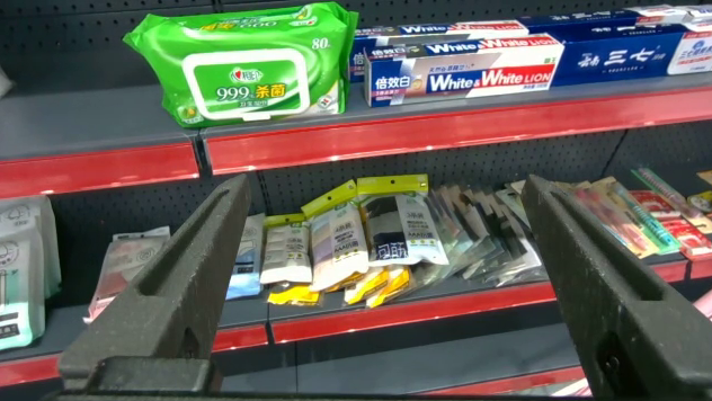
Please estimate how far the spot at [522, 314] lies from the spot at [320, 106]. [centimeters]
93.3cm
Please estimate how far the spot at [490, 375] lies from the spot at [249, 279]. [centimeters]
67.7cm
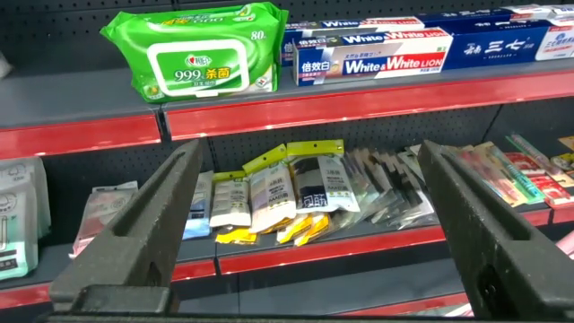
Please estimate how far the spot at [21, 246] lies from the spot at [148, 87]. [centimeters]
56.7cm
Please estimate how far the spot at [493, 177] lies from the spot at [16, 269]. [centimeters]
119.2cm
